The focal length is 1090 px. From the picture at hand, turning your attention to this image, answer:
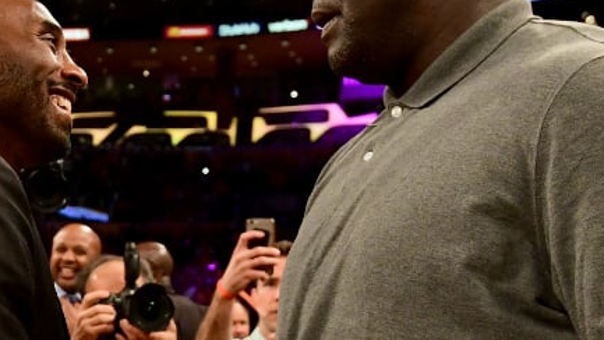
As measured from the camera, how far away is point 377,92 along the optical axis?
2637 cm

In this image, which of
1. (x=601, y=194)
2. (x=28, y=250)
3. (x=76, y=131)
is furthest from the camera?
(x=76, y=131)

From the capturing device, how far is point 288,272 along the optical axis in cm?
155

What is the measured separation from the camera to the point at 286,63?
95.1ft

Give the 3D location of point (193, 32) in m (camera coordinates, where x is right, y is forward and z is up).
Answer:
(-2.65, 26.52, 3.34)

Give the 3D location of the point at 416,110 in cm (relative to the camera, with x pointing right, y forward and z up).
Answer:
(15, 148, 8)

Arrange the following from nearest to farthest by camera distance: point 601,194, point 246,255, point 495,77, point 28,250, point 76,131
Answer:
point 601,194 → point 495,77 → point 28,250 → point 246,255 → point 76,131

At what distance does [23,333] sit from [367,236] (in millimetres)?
538

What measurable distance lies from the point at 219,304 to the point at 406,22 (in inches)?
123

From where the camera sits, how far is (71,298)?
207 inches

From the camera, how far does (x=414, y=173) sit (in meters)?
1.31

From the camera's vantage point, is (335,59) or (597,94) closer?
(597,94)

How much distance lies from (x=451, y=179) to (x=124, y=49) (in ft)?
89.0

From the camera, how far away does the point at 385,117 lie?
5.15 ft

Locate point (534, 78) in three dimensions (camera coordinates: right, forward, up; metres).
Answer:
(0.27, 1.27, 0.11)

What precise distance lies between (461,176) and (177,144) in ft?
83.8

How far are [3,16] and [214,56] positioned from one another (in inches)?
1058

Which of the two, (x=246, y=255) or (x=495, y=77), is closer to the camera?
(x=495, y=77)

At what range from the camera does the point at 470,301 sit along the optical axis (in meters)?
1.20

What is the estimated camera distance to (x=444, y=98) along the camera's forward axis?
1.43 m

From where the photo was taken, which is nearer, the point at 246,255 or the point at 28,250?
the point at 28,250

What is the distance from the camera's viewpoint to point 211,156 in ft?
85.3

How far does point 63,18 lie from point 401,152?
85.5 feet
